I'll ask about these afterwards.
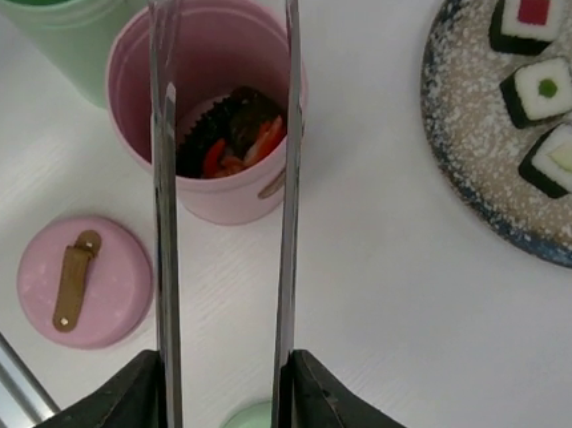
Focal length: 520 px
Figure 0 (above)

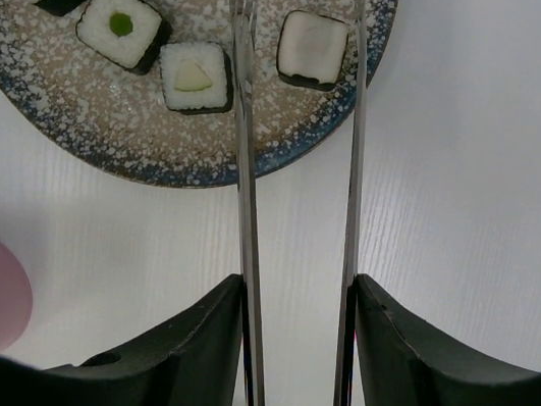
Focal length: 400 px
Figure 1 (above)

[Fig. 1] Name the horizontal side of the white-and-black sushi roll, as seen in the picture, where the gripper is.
Right.

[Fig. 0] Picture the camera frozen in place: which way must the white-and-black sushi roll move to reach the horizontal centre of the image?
Left.

